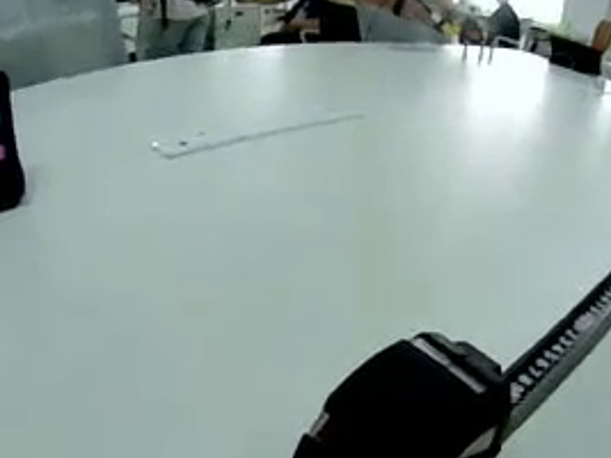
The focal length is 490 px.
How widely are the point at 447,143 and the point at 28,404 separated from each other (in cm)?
56.8

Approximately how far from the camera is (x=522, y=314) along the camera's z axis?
309 mm

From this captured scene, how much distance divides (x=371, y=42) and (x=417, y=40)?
0.606 feet

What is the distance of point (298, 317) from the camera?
30.1 cm

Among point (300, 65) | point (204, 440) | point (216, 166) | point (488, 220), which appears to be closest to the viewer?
point (204, 440)

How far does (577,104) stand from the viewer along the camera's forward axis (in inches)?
40.99

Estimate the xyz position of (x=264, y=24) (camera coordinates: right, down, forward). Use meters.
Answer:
(-0.336, -1.592, 3.519)

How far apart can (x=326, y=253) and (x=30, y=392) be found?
22.9cm

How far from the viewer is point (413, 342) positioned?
0.498 feet

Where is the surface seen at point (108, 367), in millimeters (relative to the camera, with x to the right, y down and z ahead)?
(-112, 75, 250)

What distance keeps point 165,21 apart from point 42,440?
9.723 feet

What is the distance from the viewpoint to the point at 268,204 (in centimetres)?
43.1

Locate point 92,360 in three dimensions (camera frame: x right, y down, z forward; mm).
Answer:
(-124, 72, 253)

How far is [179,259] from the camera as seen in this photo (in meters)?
0.347

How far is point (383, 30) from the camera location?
1566 mm

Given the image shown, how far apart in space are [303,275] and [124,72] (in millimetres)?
850

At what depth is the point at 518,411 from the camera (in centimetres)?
21.6

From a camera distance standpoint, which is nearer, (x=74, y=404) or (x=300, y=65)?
(x=74, y=404)

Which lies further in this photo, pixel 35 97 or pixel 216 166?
pixel 35 97

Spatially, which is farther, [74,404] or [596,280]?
[596,280]

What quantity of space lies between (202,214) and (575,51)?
2.067 metres

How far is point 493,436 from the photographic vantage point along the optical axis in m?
0.151

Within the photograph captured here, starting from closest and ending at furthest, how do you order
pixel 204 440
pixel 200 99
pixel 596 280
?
pixel 204 440 < pixel 596 280 < pixel 200 99
